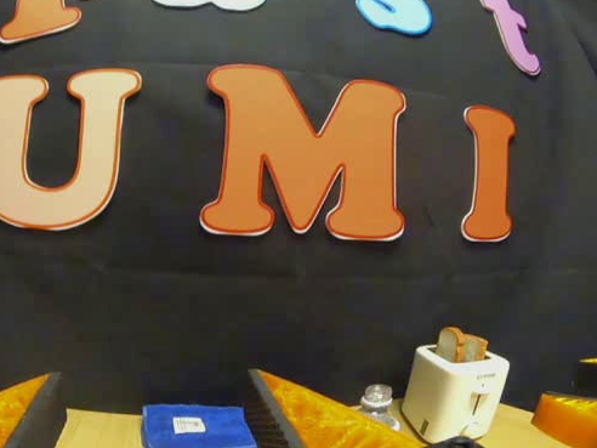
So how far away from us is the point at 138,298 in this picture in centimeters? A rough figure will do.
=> It's about 56 cm away.
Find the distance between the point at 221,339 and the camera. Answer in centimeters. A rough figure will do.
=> It's 60 cm away.
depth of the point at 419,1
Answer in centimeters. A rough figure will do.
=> 75 cm.
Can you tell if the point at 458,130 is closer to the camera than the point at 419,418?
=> No.
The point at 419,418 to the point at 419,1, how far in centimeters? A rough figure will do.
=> I'd say 94 cm.
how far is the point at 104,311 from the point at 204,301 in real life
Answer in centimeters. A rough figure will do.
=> Best guess: 16 cm.
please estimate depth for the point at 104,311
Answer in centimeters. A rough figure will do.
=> That's 54 cm.
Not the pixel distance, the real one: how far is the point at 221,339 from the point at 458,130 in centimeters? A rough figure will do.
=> roughly 59 cm
